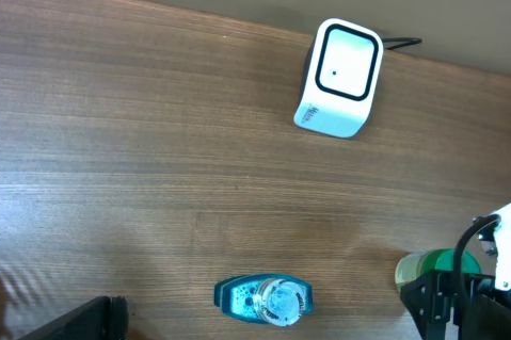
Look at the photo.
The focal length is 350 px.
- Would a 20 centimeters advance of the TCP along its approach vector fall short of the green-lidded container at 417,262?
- yep
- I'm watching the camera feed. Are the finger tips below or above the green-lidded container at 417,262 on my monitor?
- below
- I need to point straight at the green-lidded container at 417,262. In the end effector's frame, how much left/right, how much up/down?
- right: 15.0 centimeters, then down: 18.3 centimeters
